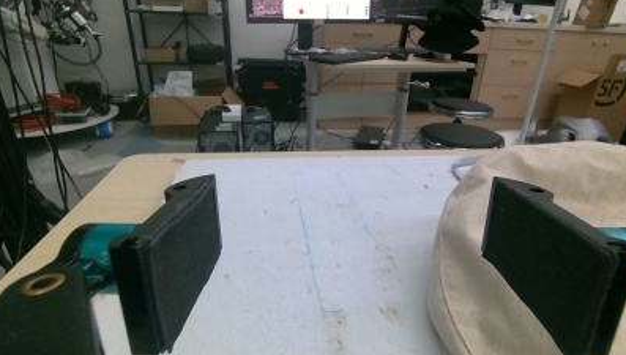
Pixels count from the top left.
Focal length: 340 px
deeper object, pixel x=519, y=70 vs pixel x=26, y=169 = pixel x=519, y=70
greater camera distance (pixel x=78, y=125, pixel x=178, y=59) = pixel x=178, y=59
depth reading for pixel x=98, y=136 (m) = 2.38
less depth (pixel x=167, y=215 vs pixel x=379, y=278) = pixel x=167, y=215
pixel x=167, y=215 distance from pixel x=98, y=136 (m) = 2.74
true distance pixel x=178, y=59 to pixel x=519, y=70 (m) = 2.68
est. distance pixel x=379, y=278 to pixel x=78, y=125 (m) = 2.53
